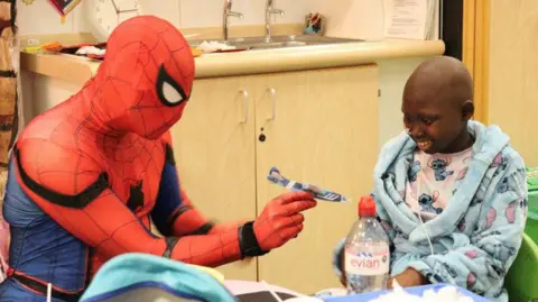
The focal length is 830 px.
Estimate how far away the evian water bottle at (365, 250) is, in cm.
149.7
